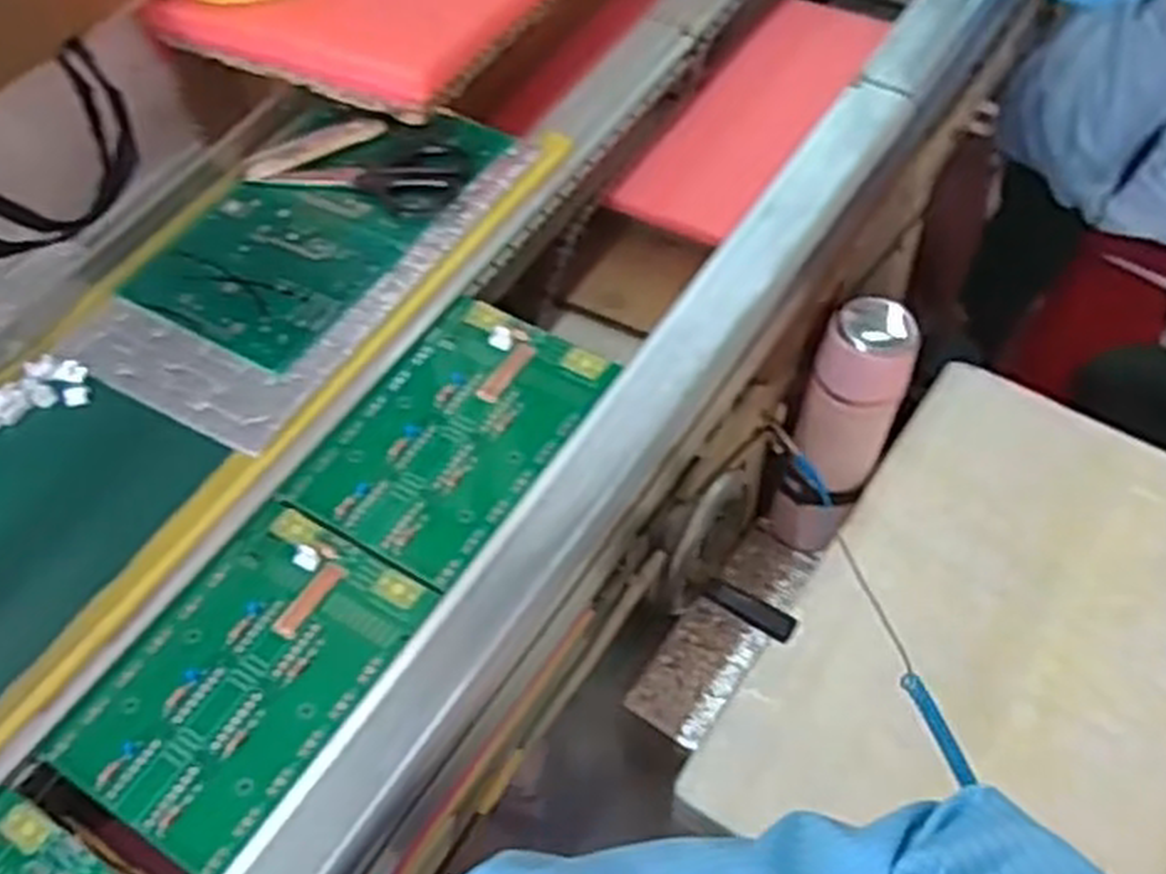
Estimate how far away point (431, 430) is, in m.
0.621
